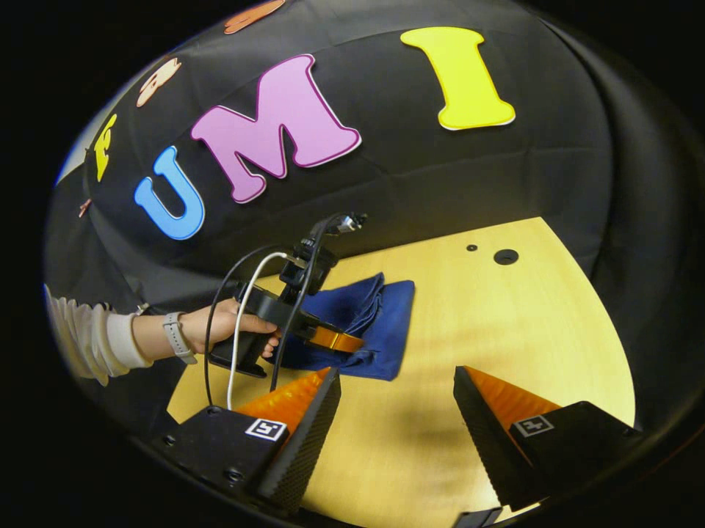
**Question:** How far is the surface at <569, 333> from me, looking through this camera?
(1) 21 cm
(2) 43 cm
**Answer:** 1

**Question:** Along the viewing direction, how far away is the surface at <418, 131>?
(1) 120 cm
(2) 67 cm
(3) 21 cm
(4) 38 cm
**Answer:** 4

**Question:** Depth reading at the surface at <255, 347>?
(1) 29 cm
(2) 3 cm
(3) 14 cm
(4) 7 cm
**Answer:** 1

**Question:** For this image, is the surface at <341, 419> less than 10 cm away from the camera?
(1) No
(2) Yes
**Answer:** 1

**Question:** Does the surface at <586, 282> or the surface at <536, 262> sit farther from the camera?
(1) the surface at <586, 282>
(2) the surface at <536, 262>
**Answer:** 2

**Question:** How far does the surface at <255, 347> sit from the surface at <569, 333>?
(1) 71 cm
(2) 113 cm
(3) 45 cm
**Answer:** 3

